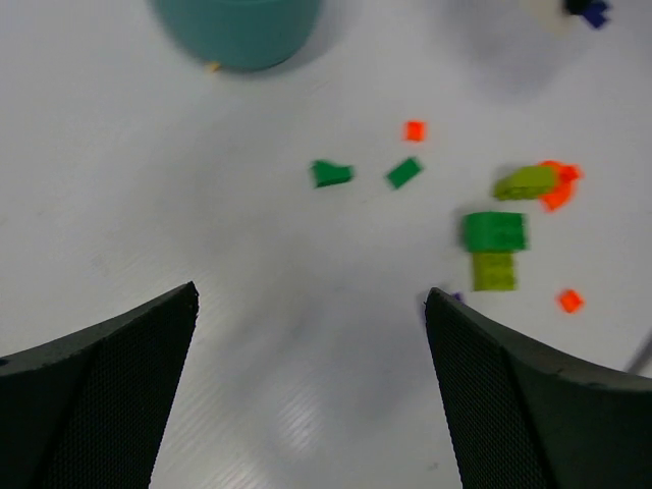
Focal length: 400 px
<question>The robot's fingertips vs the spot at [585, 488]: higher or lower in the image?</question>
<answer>higher</answer>
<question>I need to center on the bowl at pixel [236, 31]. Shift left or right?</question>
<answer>left</answer>
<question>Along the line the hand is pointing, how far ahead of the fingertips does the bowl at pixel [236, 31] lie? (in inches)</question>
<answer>8.2in</answer>
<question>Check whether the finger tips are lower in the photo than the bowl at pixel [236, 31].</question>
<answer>yes</answer>
